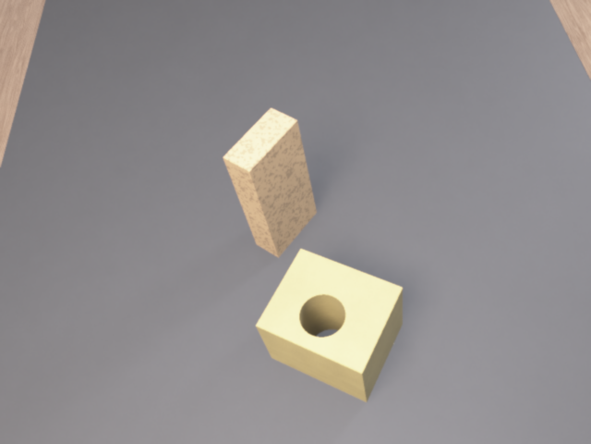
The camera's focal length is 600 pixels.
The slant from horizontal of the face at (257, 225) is 90°.
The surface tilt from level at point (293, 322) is 0°.
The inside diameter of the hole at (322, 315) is 3.5 cm.
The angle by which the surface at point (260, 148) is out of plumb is 89°.
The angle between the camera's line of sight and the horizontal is 55°.
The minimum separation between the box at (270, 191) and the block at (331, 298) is 4.4 cm.
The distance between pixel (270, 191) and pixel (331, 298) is 10.1 cm.
